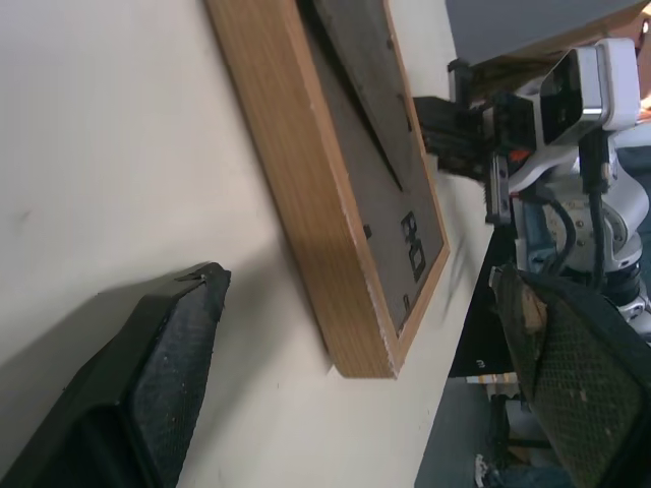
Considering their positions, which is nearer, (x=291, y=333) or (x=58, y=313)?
(x=58, y=313)

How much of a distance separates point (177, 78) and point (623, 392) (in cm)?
11.1

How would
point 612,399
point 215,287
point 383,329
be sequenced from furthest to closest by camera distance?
point 383,329, point 215,287, point 612,399

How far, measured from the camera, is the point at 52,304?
7.2cm

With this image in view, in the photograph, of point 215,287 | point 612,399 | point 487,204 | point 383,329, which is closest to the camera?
point 612,399

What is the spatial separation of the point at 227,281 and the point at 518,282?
2.64 inches

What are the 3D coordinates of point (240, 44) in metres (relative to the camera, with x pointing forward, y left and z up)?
(0.109, 0.023, 0.055)

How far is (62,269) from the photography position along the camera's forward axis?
0.07 metres

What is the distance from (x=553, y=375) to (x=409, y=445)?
14.1 centimetres

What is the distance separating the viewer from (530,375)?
8.3 centimetres

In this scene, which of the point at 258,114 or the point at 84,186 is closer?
the point at 84,186

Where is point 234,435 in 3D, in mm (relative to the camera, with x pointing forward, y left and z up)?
(101, 23, -48)

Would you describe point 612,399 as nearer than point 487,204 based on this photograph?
Yes

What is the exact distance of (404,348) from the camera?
143 mm

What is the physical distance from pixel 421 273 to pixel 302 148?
0.10m

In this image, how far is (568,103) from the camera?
21.2cm

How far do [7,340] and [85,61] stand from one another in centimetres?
5.5

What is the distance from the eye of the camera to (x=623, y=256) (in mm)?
295

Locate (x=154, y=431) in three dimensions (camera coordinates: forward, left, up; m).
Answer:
(0.062, 0.027, -0.029)

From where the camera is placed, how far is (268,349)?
0.385ft

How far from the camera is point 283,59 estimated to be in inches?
4.16

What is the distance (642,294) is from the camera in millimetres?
324

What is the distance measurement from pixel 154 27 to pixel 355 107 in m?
0.07
